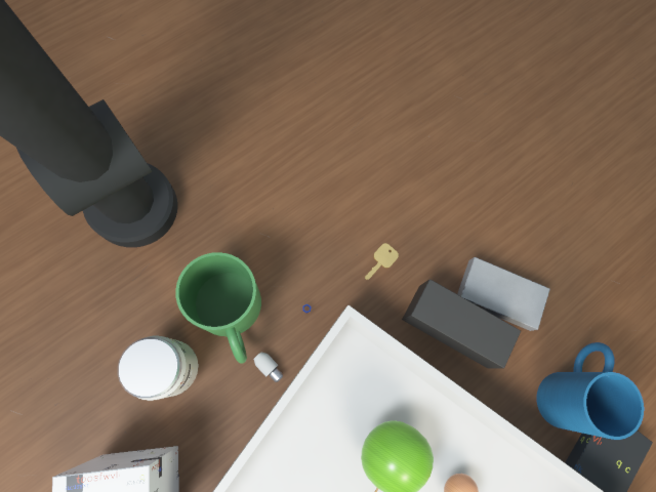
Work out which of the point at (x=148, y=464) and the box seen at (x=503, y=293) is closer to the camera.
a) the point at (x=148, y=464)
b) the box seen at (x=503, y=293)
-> a)
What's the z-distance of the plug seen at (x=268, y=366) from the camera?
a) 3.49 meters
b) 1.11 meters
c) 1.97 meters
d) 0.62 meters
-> d)
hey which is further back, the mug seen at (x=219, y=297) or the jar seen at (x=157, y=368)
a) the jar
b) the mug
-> b)
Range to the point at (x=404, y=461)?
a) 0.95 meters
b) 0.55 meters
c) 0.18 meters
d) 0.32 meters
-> b)
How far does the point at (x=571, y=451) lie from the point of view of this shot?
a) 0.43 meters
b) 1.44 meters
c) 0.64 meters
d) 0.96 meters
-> c)
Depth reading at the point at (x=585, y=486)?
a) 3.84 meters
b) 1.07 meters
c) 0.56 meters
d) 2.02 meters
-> c)
